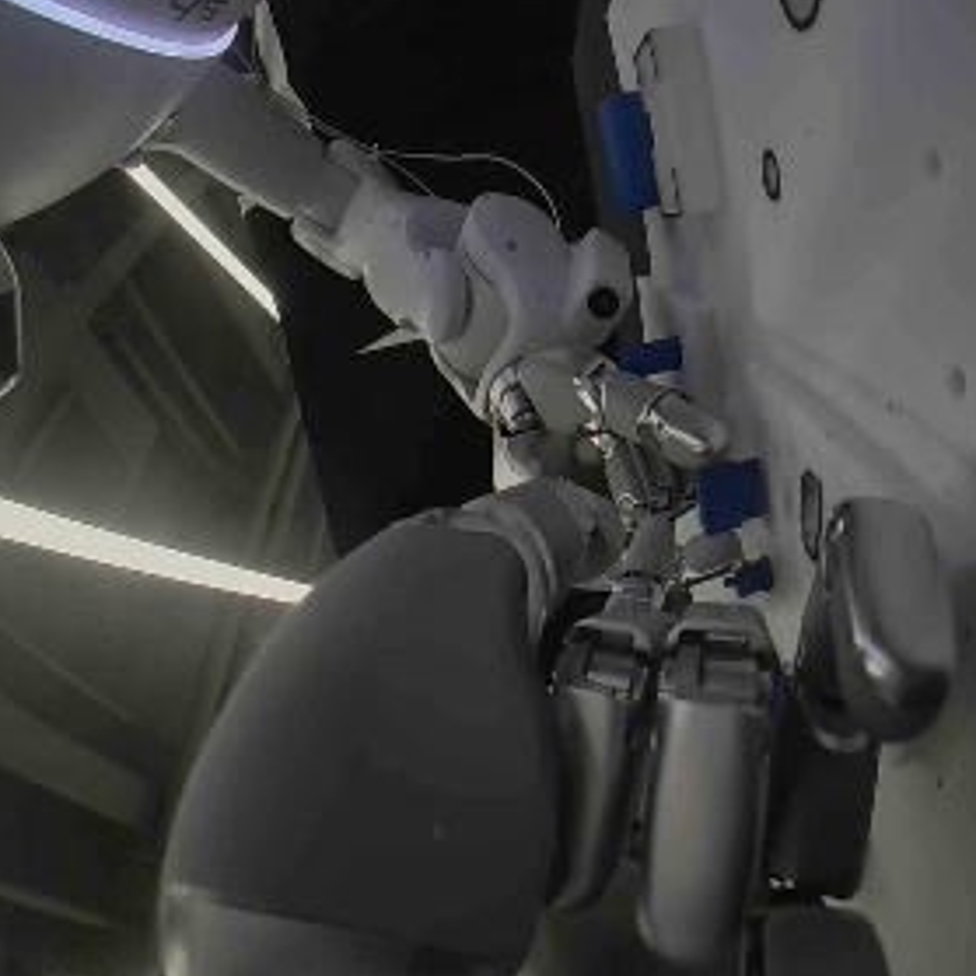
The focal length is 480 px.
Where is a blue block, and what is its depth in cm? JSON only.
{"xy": [627, 138], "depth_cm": 21.0}
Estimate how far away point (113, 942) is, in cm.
171.5
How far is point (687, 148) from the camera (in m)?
0.159
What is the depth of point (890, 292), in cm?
7.1
